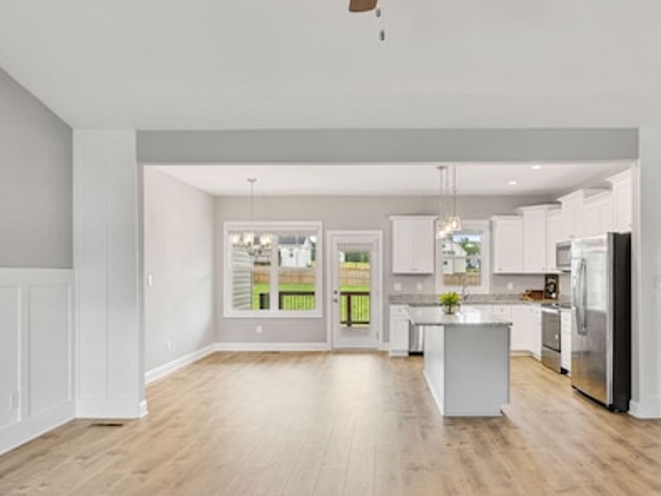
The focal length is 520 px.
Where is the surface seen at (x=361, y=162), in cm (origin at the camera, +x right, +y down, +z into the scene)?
(29, -77, 473)

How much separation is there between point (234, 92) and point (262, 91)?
0.23m

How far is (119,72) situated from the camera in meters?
4.11

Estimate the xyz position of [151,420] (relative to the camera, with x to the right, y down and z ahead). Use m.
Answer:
(-1.58, 1.53, 4.80)

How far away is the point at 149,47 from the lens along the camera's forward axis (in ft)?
12.6

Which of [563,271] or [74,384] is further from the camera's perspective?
[563,271]

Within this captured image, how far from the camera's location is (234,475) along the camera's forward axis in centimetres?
341

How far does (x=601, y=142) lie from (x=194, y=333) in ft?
19.9

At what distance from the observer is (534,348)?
7548 mm

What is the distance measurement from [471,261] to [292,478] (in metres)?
5.96

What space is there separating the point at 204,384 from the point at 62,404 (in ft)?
5.74

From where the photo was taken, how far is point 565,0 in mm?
3166

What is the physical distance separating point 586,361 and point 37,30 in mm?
5453

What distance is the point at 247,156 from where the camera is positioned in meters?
4.79

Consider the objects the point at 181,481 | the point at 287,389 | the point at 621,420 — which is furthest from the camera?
the point at 287,389

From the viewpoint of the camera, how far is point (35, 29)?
3.72m

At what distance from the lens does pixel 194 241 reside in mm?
8107

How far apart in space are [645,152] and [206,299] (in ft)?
21.3

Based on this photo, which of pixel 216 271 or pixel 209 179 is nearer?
pixel 209 179

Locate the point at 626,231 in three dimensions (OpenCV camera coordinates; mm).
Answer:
(3206, -183, 5353)

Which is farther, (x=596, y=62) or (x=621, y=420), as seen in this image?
(x=621, y=420)

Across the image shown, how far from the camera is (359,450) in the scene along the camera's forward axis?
378 centimetres

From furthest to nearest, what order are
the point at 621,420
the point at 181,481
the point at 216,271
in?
the point at 216,271 → the point at 621,420 → the point at 181,481
